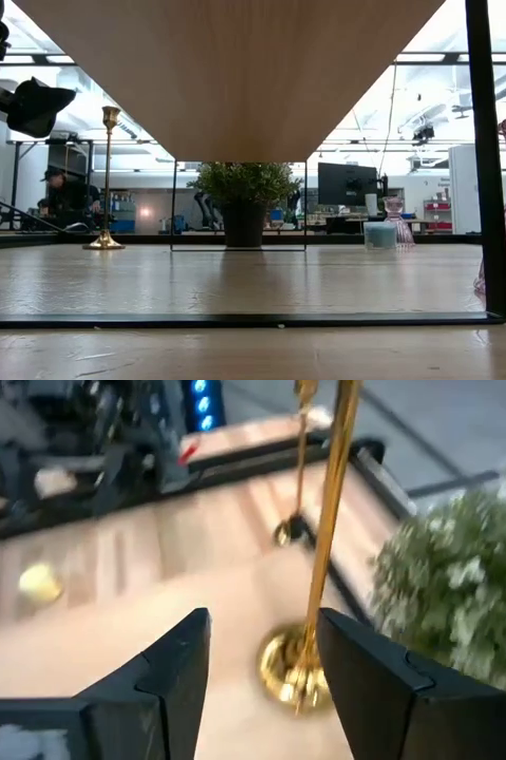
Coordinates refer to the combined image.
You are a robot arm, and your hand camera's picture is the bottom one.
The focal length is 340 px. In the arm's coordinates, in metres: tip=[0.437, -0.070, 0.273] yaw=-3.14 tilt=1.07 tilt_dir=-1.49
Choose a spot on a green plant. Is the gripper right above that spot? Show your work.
Green plant: at (477, 581)
Spot straight below the gripper: (286, 739)
Offset right in the picture: about 0.130 m
Offset up in the picture: about 0.080 m
Picture right, in the arm's axes = (cos(yaw), sin(yaw)) = (cos(-3.14), sin(-3.14)) = (-1.000, -0.002)
Picture up, in the arm's axes = (-sin(yaw), cos(yaw)) = (0.002, -1.000)
Move = offset right * picture right + offset up * picture up = 0.130 * (-1.000, -0.002) + 0.080 * (0.002, -1.000) = (-0.130, -0.080) m
Target = tip + move = (0.437, -0.070) + (-0.130, -0.080) = (0.307, -0.150) m
Distance to move = sqrt((-0.130)^2 + (-0.080)^2) = 0.153 m
Lined up (within 0.02 m)? 0.153 >= 0.02, so no
